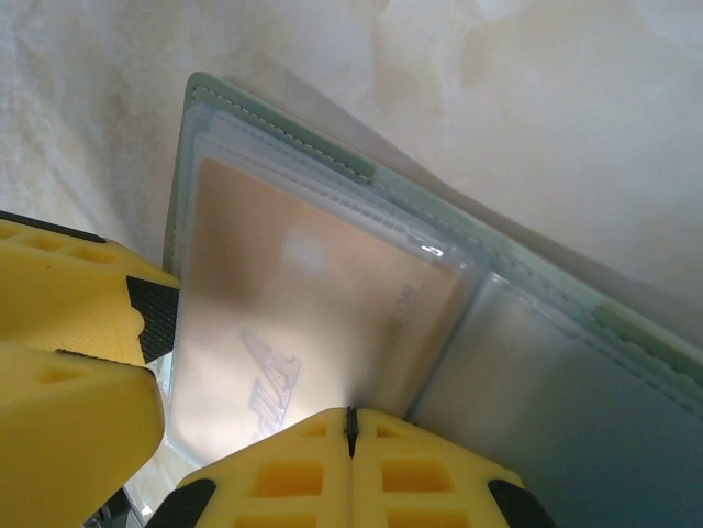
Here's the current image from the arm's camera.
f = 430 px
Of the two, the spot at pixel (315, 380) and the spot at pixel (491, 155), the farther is the spot at pixel (315, 380).
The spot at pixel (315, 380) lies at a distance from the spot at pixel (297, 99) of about 6.4 cm.
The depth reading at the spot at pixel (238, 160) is 10.5 cm.
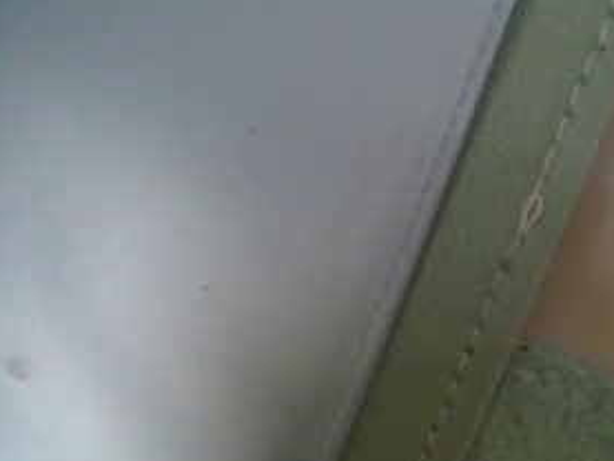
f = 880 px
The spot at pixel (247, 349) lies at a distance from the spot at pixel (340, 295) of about 1.2 cm.
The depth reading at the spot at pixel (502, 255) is 8.0 cm.
